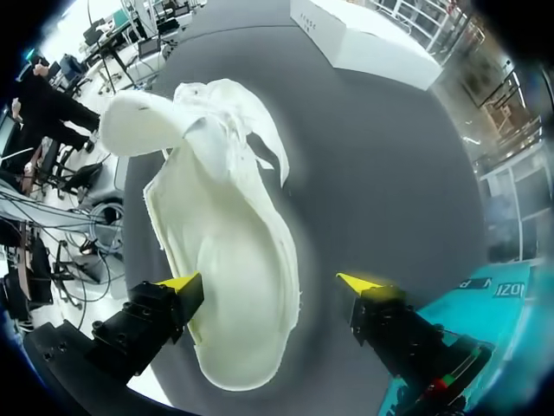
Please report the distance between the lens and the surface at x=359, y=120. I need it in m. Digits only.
0.225
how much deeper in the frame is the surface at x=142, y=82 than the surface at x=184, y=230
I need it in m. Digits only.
1.000
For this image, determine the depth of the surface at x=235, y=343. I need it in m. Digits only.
0.148
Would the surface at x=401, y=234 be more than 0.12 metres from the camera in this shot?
Yes
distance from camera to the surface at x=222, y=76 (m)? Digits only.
0.245
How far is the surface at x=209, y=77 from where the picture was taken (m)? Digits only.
0.245
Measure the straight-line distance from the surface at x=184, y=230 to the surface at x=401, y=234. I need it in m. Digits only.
0.249
